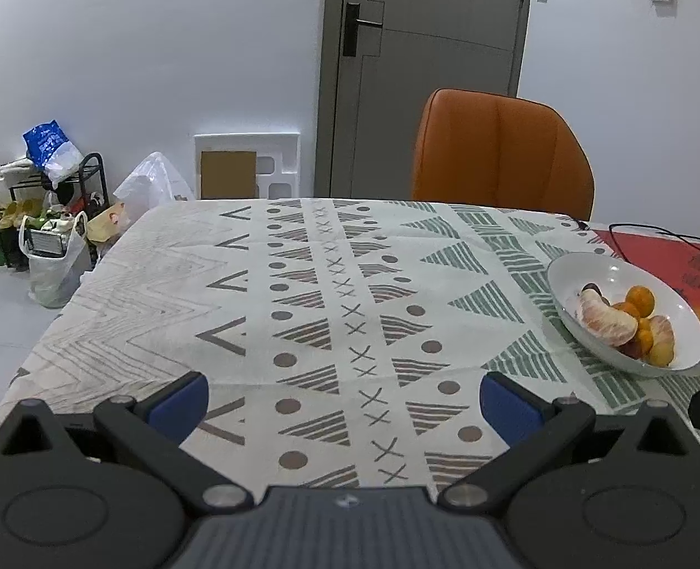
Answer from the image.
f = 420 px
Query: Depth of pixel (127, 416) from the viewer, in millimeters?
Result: 80 mm
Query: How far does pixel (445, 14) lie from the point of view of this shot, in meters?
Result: 1.416 m
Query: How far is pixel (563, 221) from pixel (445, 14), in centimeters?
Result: 129.4 cm
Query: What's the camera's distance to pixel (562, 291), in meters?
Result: 0.399 m
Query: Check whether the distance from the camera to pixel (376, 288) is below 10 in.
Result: nope
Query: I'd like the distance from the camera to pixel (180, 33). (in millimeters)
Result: 1344 mm
